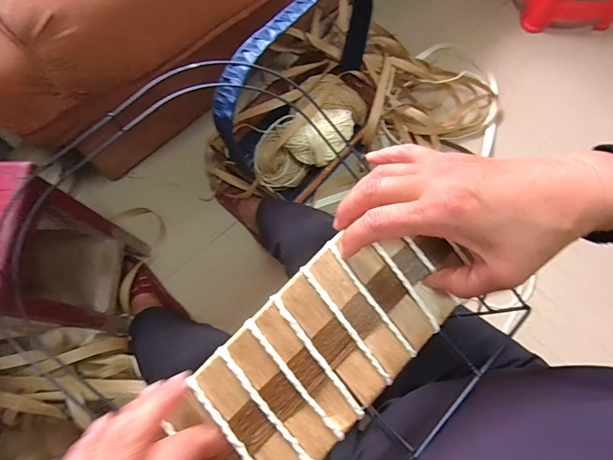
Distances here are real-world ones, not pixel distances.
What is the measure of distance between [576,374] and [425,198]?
0.169 meters

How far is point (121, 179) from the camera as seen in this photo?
1041 mm

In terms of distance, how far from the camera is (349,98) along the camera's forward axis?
0.950 metres

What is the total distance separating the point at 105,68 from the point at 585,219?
27.43 inches

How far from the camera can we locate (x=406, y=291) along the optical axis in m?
0.272

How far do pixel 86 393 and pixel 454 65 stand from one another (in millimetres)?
1350

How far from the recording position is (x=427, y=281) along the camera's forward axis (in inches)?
10.81

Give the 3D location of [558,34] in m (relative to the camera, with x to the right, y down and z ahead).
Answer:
(0.827, -0.639, 1.182)

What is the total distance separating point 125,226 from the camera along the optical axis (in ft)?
3.014

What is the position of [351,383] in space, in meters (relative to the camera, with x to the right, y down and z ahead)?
(0.031, 0.107, 0.254)

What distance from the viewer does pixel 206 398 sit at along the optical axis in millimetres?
241

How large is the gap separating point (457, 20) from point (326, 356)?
4.812ft

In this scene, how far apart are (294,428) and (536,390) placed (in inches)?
6.42

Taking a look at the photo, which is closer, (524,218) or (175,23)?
(524,218)

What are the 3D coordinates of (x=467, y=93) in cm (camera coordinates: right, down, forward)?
(47.1, -39.8, 106.0)

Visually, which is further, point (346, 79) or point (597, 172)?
point (346, 79)

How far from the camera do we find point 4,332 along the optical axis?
775 mm

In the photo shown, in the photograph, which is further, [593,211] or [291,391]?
[291,391]

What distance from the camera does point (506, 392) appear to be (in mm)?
251

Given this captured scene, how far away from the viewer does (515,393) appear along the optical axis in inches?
9.70

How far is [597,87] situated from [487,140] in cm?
52.6

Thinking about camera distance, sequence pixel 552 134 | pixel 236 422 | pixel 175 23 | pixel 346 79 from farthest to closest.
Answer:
pixel 552 134 > pixel 346 79 > pixel 175 23 > pixel 236 422

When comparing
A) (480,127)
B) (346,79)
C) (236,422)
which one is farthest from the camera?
(480,127)
